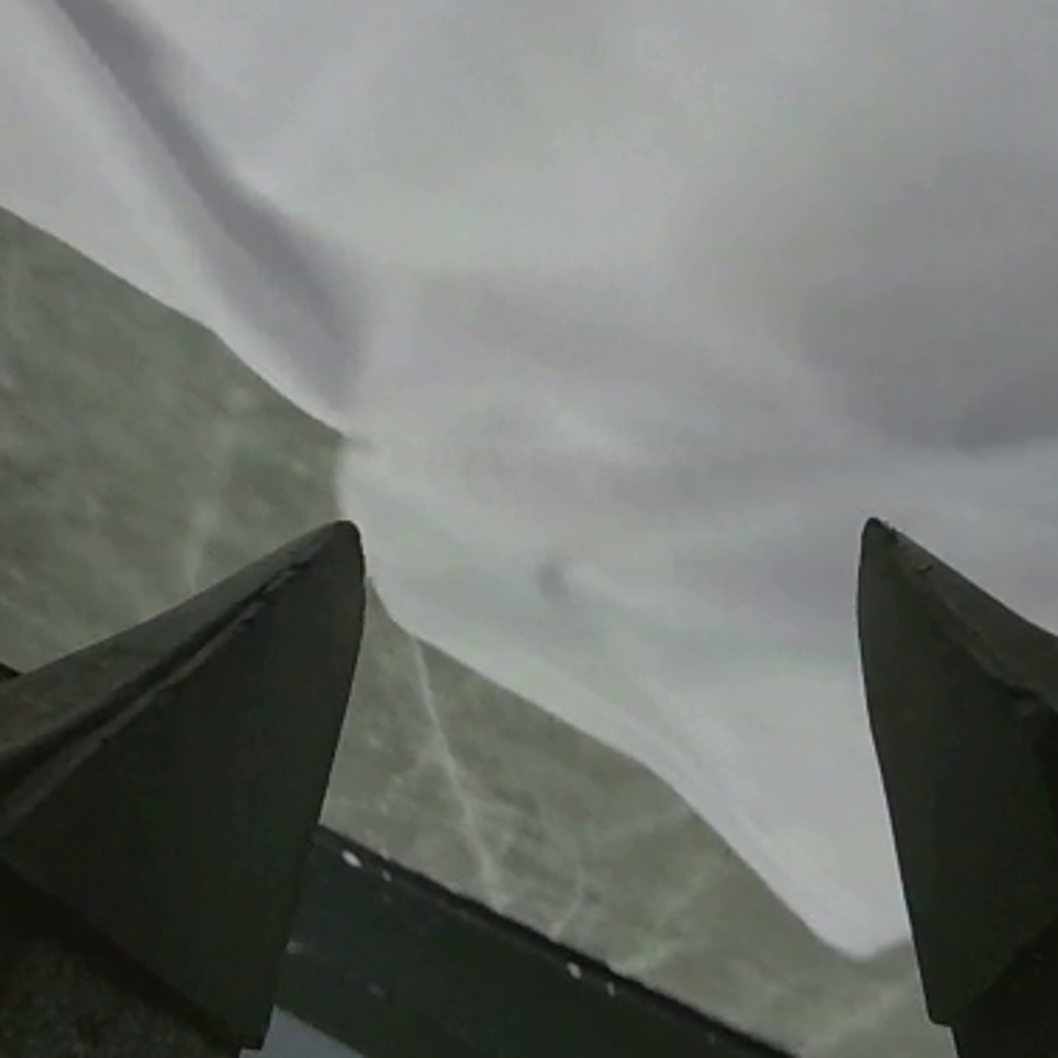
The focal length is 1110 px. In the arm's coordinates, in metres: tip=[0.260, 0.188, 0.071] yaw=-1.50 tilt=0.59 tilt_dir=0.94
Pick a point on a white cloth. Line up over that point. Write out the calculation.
White cloth: at (707, 167)
Spot straight below the gripper: (764, 378)
Error right in the image ~ -0.011 m
Error up in the image ~ 0.037 m
Image right, in the arm's axes = (cos(yaw), sin(yaw)) = (cos(-1.50), sin(-1.50)) = (0.071, -0.997)
Image up, in the arm's axes = (-sin(yaw), cos(yaw)) = (0.997, 0.071)
Move = error right * image right + error up * image up = -0.011 * (0.071, -0.997) + 0.037 * (0.997, 0.071) = (0.036, 0.014) m
Target = tip + move = (0.260, 0.188) + (0.036, 0.014) = (0.296, 0.202) m
Length of the move = sqrt(0.036**2 + 0.014**2) = 0.039 m
Already lined up (within 0.02 m)? 0.039 >= 0.02, so no
